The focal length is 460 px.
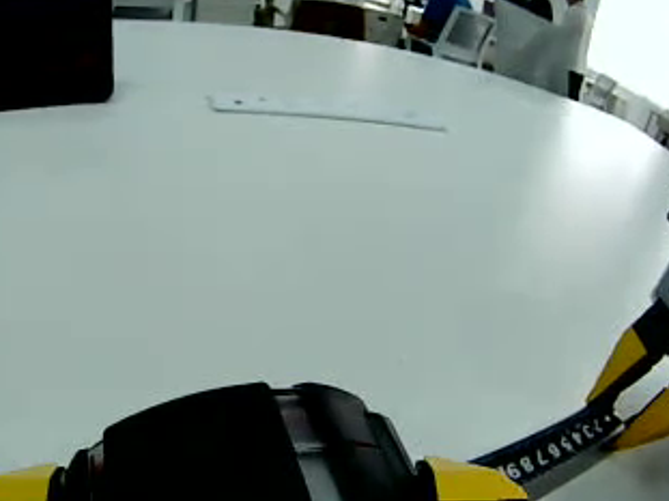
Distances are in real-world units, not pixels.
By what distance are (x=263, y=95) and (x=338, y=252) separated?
30.3cm

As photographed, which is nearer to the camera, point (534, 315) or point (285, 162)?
point (534, 315)

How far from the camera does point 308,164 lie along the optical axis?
1.242 ft

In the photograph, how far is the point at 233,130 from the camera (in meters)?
0.404

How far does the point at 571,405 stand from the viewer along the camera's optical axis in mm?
221

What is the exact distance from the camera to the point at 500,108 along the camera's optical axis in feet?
2.587

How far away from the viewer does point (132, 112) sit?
394mm

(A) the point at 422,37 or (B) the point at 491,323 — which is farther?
(A) the point at 422,37

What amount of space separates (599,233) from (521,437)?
322 millimetres

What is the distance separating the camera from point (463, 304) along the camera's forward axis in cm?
27.2

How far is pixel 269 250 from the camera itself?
0.880 ft

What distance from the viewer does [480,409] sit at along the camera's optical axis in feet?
0.677

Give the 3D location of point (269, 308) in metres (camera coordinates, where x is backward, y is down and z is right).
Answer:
(-0.229, 0.030, -0.032)

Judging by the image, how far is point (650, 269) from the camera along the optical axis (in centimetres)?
40.0

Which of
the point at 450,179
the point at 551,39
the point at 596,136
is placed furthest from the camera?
the point at 551,39

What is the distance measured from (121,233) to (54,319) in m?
0.076

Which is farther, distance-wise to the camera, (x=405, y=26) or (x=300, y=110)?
(x=405, y=26)

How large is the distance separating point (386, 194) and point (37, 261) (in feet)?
0.855

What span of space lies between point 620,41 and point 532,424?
19.465 ft

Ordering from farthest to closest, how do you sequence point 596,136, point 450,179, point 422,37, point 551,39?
point 422,37 > point 551,39 > point 596,136 > point 450,179

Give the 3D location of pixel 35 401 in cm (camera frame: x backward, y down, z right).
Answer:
(-14.8, 6.2, -11.7)

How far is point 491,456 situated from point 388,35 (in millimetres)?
3382

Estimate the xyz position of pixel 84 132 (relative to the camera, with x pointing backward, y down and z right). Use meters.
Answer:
(-0.343, -0.103, -0.212)
